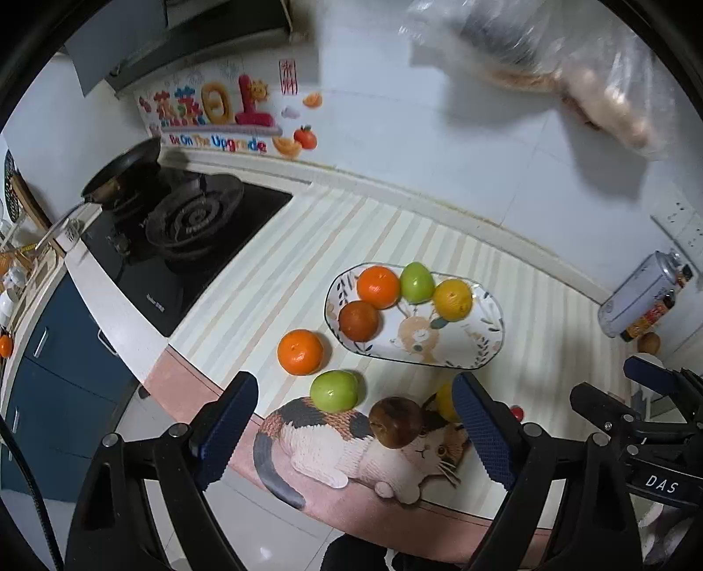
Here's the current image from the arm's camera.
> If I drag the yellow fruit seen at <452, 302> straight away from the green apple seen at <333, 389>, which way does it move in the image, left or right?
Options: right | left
right
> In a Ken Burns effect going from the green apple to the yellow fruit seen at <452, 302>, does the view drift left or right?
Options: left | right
right
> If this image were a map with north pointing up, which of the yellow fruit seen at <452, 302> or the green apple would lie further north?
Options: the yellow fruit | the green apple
the yellow fruit
